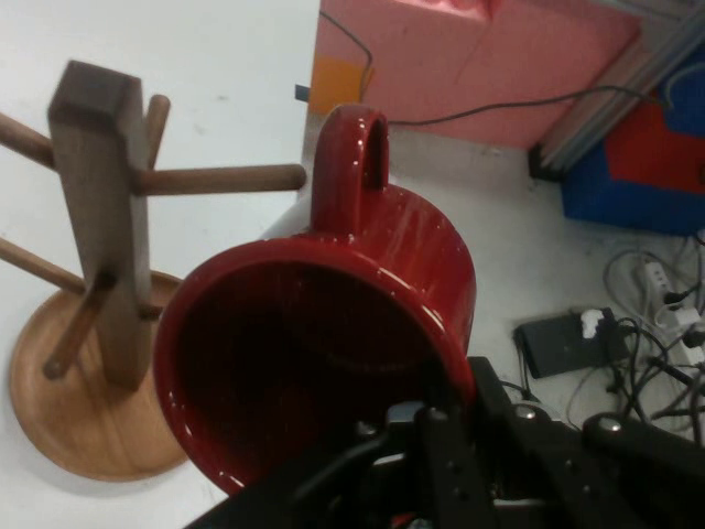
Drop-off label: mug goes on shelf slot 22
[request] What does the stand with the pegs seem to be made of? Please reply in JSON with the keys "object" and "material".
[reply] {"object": "stand with pegs", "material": "wood"}
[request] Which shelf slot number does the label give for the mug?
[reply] Slot 22
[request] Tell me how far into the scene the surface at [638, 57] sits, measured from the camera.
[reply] 116.2 centimetres
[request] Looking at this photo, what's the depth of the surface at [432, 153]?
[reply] 141.2 centimetres
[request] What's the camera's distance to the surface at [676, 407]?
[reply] 131.4 centimetres
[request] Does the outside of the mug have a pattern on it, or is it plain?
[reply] The mug is plain, with a glossy finish and no visible pattern.
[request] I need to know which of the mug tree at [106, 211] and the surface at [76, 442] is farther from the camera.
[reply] the surface at [76, 442]
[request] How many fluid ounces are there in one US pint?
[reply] There are 16 US fluid ounces in one US pint.
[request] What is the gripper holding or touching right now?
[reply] The gripper is holding a red mug by its rim.
